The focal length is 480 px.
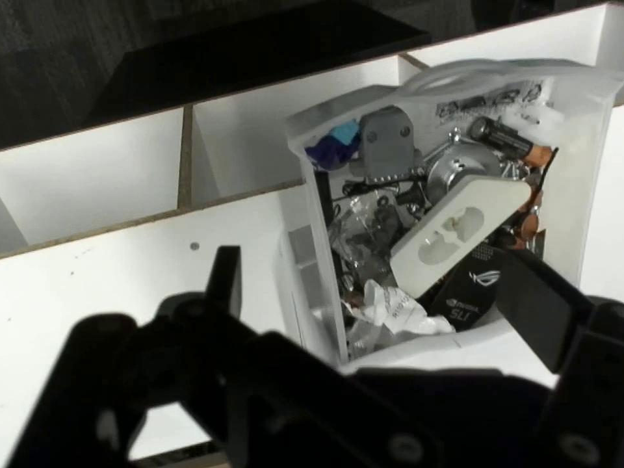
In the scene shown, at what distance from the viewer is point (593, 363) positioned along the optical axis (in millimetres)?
93

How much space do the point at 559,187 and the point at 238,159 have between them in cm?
48.0

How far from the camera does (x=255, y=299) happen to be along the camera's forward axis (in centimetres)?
45.0

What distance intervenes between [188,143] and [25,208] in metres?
0.315

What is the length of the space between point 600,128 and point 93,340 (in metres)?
0.254

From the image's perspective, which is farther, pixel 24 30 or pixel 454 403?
pixel 24 30

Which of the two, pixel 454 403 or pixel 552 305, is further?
pixel 552 305

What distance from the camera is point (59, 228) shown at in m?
0.683

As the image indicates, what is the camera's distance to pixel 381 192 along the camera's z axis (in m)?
0.282

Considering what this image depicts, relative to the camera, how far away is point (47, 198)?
658 mm

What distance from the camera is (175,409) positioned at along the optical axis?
1.650 ft

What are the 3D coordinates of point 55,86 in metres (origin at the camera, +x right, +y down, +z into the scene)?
(-0.577, -0.333, 1.042)

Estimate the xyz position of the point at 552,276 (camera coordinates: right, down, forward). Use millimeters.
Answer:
(68, 12, 140)

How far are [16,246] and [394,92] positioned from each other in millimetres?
628

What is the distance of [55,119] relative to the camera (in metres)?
1.079

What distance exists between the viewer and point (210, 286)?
127mm

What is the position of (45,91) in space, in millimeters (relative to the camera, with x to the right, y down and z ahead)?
(-601, -322, 1043)

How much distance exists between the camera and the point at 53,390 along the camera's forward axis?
3.30 inches

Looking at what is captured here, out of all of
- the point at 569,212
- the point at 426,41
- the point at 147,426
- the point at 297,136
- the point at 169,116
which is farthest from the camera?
the point at 426,41

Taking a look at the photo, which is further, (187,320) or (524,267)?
(524,267)

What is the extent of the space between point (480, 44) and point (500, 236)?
466 millimetres

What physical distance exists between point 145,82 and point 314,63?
0.980 feet

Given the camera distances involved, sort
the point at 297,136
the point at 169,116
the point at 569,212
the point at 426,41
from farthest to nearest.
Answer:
the point at 426,41 > the point at 169,116 > the point at 569,212 > the point at 297,136
